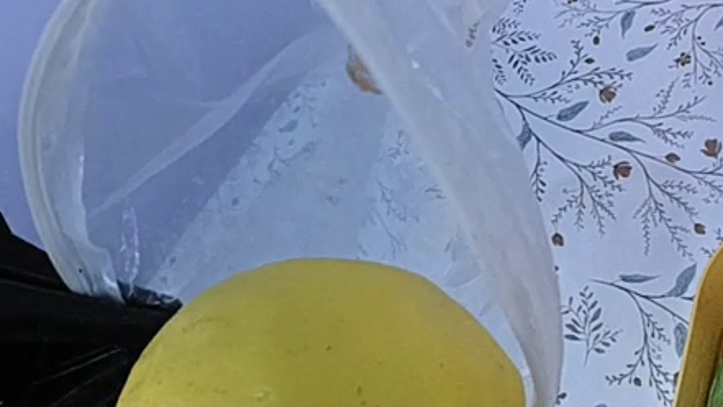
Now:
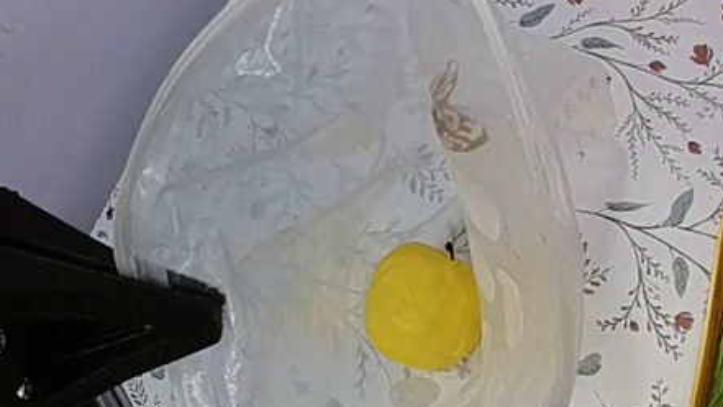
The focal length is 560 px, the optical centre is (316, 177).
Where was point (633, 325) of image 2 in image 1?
[637, 381]
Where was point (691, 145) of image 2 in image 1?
[696, 226]
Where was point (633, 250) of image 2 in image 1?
[641, 316]
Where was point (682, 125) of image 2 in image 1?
[690, 209]
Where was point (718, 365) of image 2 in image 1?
out of view
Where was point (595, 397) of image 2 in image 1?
out of view
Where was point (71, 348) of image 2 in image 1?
moved
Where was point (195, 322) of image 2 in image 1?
moved
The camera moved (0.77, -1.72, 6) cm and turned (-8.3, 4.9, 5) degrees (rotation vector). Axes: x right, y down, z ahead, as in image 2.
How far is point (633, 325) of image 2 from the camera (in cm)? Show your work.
In image 1: (637, 381)
Lens distortion: too large to triangulate
Estimated depth ≈ 28.1 cm
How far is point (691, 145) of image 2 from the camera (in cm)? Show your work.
In image 1: (696, 226)
Lens distortion: too large to triangulate
Estimated depth ≈ 28.9 cm
